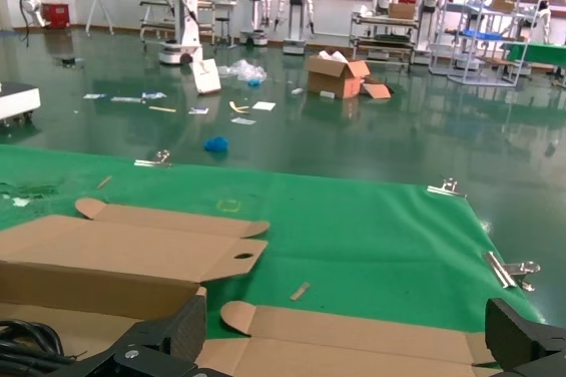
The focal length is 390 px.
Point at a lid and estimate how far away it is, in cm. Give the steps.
Position in the image: (96, 211)
Endpoints: (76, 207), (263, 232)
Size in pixels = √((263 − 76)² + (232 − 207)²) = 189 px
Physical size ≈ 29.5 cm
Depth = focal length × physical size / size in pixels = 390 × 29.5 / 189 = 60.9 cm
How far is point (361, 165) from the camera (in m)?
2.835
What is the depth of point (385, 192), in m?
0.758
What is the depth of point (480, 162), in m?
3.127
